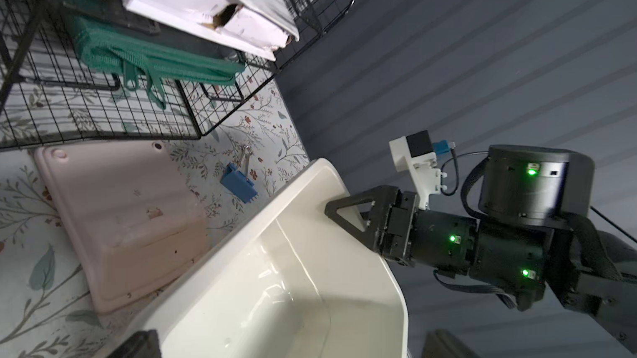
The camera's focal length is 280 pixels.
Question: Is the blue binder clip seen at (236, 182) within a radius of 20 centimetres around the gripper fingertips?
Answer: No

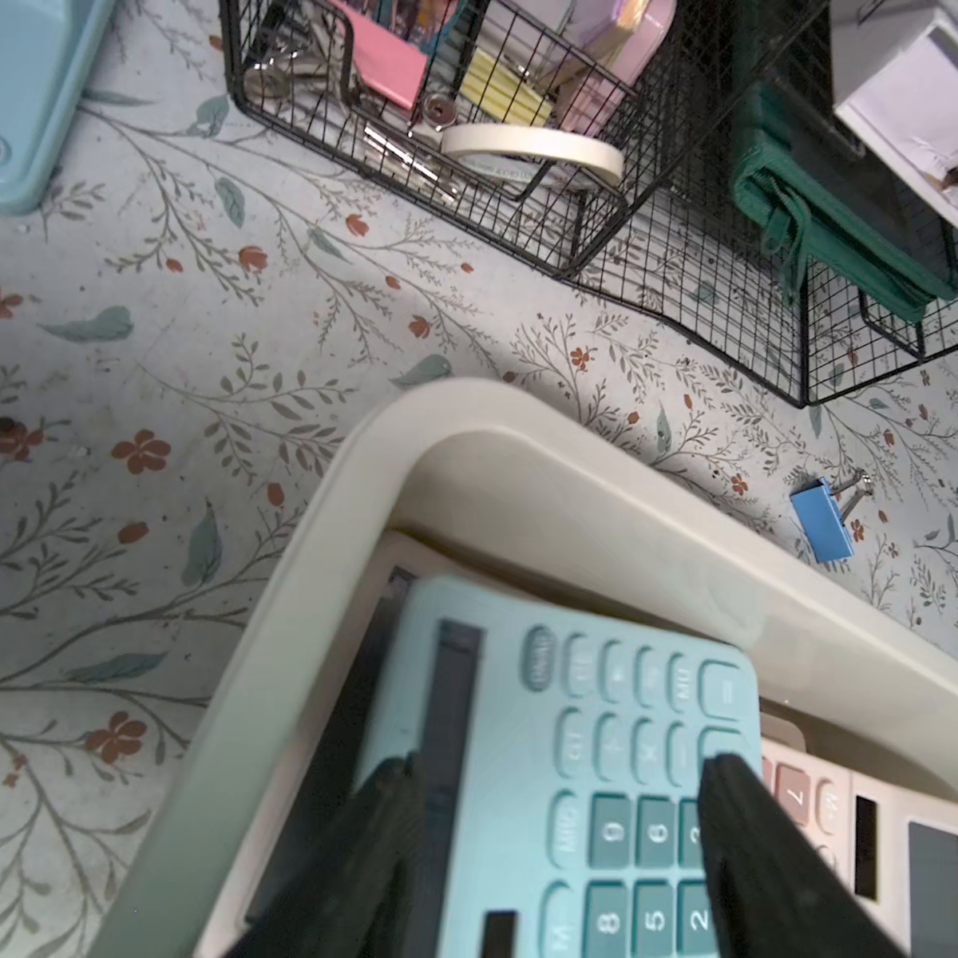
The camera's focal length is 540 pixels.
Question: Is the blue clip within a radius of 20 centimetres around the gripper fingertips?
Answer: No

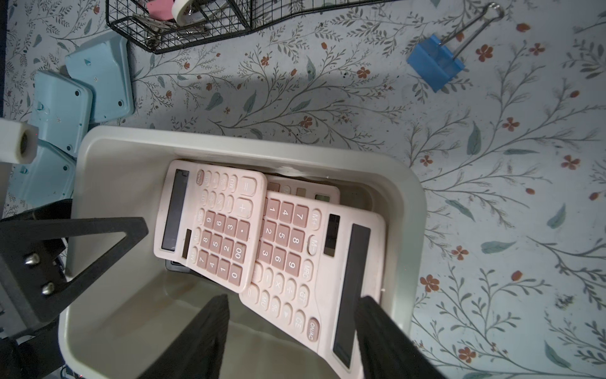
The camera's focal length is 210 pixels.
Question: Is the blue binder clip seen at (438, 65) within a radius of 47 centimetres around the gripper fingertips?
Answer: Yes

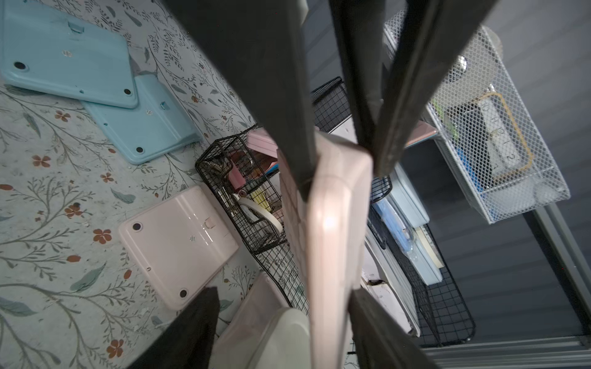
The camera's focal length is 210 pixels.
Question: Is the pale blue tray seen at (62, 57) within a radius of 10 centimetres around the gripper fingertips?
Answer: No

